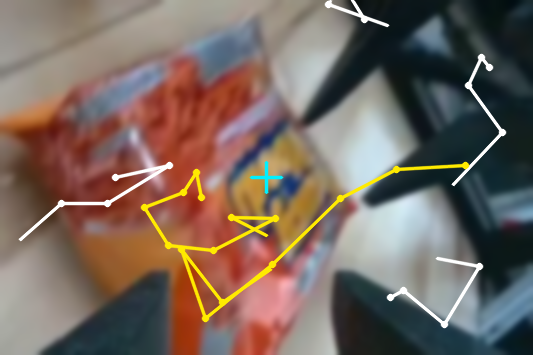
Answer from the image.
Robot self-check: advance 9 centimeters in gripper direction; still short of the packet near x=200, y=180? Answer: no
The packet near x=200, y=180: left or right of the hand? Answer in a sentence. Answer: Relative to the end effector, the packet near x=200, y=180 falls on the left.
